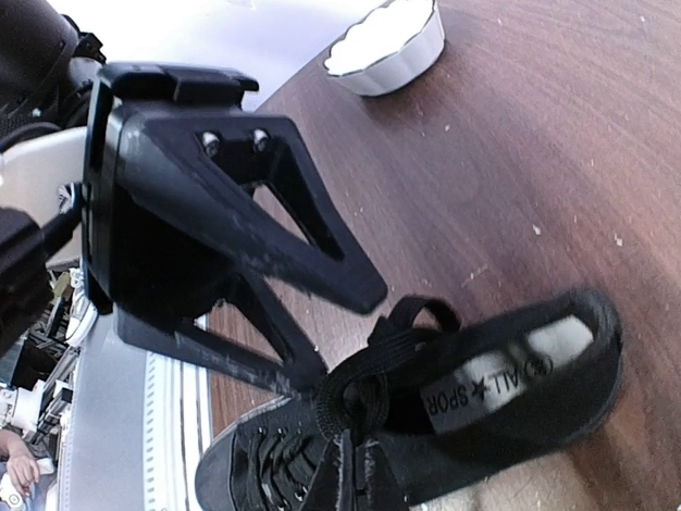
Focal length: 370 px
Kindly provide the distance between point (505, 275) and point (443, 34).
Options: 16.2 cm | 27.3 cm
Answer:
27.3 cm
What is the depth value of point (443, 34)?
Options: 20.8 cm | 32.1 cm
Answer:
32.1 cm
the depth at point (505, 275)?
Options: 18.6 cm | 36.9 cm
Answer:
18.6 cm
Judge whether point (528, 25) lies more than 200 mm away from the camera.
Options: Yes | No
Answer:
Yes
